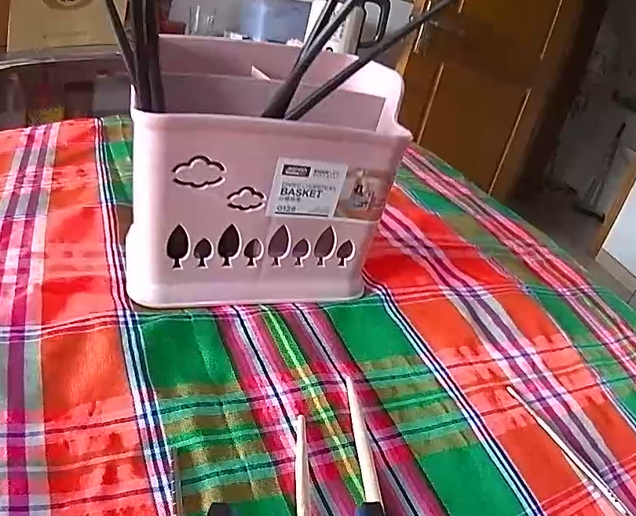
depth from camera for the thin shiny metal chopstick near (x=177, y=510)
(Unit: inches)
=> 6.1 in
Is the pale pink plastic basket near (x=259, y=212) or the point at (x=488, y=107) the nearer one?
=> the pale pink plastic basket near (x=259, y=212)
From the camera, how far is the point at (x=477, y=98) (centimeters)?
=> 157.1 cm
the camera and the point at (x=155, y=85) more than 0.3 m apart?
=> no
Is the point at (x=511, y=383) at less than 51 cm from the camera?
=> yes
